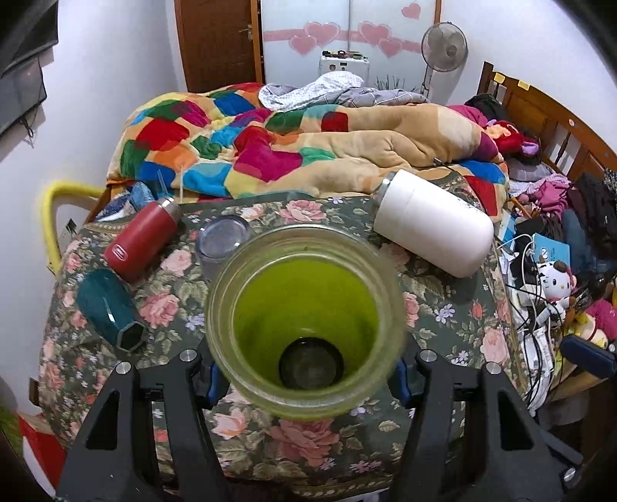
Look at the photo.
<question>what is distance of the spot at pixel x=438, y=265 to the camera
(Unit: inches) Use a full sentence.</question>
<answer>Along the camera's viewing axis, the spot at pixel x=438, y=265 is 9.6 inches out.</answer>
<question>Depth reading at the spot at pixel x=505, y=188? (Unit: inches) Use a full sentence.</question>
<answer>The spot at pixel x=505, y=188 appears at a camera distance of 20.1 inches.</answer>
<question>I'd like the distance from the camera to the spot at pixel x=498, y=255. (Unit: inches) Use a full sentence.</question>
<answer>The z-distance from the camera to the spot at pixel x=498, y=255 is 13.5 inches.</answer>
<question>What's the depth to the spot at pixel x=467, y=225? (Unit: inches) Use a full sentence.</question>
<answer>From where the picture was taken, the spot at pixel x=467, y=225 is about 8.0 inches away.</answer>
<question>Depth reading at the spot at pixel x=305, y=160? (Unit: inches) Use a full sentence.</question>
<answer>The camera is separated from the spot at pixel x=305, y=160 by 22.3 inches.</answer>
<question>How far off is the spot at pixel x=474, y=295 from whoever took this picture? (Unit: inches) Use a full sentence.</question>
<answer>Looking through the camera, the spot at pixel x=474, y=295 is about 9.5 inches away.</answer>
